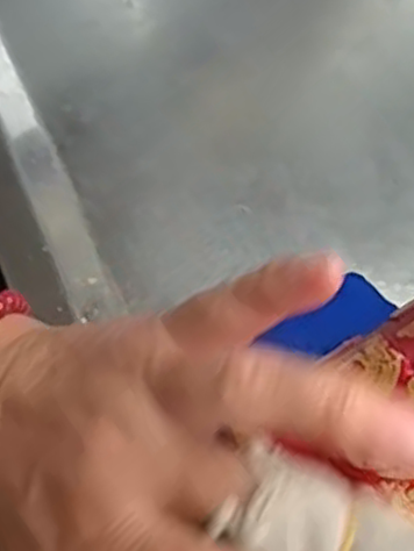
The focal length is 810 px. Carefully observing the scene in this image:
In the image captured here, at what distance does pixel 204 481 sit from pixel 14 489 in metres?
0.058

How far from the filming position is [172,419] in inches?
8.17

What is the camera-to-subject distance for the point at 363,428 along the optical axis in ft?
0.626

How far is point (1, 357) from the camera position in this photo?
9.95 inches

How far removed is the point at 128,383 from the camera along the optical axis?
21.6 centimetres

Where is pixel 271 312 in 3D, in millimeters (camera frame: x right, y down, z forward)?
(16, 9, 207)

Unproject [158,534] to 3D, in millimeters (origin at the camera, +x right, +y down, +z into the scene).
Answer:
(-12, 60, 198)

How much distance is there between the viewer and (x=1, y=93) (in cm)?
40.6

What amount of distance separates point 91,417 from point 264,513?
51 millimetres

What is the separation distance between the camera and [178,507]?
0.200 meters

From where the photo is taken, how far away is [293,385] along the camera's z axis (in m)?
0.193

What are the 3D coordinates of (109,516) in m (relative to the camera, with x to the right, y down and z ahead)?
(-0.024, 0.058, 0.203)

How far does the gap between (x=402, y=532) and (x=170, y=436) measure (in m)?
0.059

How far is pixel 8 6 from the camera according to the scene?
62.8 centimetres

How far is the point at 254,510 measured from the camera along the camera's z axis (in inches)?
7.55

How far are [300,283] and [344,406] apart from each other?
1.22 inches
